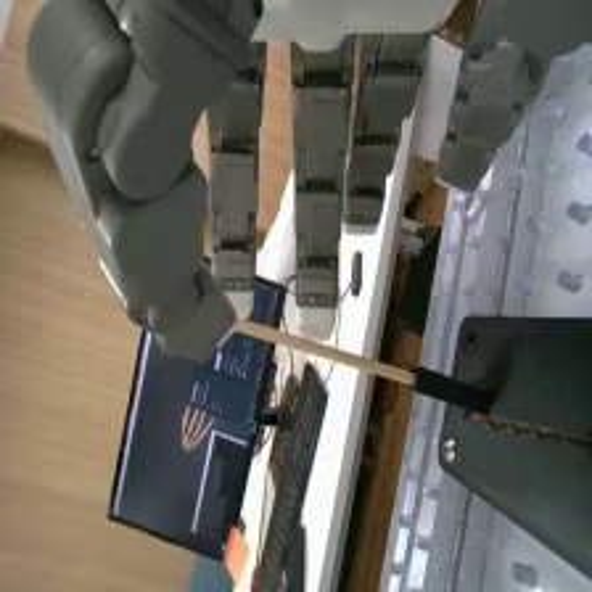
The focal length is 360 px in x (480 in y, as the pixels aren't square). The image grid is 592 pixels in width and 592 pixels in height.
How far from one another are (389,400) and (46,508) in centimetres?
241.0

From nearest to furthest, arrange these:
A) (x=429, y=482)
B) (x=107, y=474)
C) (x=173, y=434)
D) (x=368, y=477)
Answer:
(x=429, y=482), (x=173, y=434), (x=368, y=477), (x=107, y=474)

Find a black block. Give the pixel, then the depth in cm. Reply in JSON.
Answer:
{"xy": [535, 363], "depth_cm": 16.2}

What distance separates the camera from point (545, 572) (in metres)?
0.167

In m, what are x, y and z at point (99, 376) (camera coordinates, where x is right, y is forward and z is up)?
(-1.457, 2.614, -0.448)

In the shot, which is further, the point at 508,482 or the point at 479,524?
the point at 479,524

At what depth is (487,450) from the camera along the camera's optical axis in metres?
0.178

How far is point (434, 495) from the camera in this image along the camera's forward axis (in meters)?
0.229

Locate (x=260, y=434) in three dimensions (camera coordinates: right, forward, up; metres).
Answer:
(-0.134, 1.236, -0.360)

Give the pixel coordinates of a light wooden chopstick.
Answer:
(331, 352)

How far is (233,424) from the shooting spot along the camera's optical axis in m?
0.903

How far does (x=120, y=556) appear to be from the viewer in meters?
2.548

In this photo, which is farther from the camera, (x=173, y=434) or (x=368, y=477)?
(x=368, y=477)

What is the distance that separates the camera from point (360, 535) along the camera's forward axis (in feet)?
6.272

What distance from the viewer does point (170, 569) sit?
8.528 ft

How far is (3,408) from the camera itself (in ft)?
8.175

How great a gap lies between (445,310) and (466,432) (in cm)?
7.8

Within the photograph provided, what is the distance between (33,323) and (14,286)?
235 millimetres

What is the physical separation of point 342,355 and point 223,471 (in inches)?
31.78
